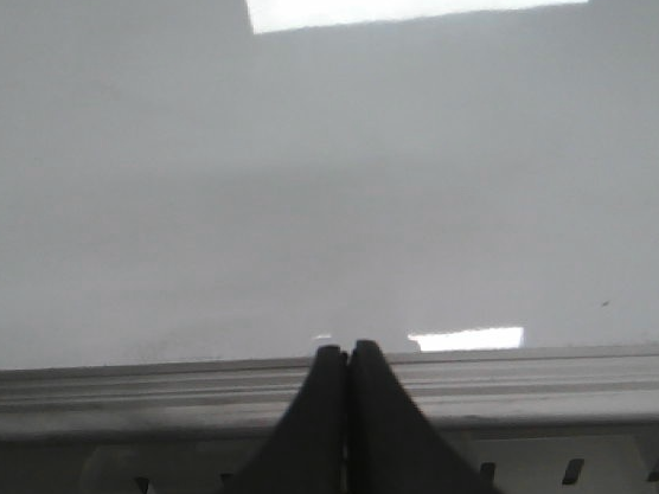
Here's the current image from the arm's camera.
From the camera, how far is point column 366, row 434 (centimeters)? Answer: Estimated at 8.4 cm.
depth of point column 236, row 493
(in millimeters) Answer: 69 mm.
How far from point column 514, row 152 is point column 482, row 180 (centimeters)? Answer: It's about 1.6 cm.
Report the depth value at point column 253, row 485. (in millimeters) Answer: About 70 mm.
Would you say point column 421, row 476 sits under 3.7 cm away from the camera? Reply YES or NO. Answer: NO.
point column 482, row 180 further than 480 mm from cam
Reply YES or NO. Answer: NO.
